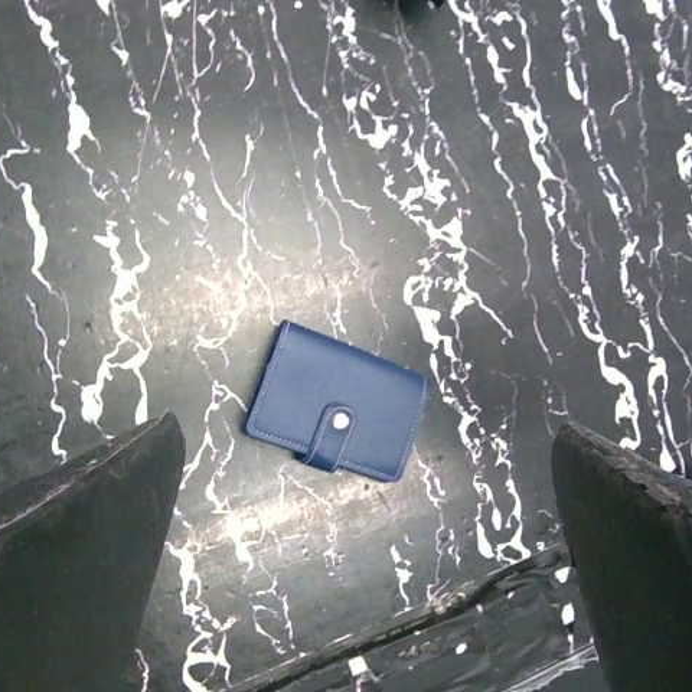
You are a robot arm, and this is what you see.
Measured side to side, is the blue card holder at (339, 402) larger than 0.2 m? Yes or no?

No.

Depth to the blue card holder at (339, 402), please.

About 0.396 m.

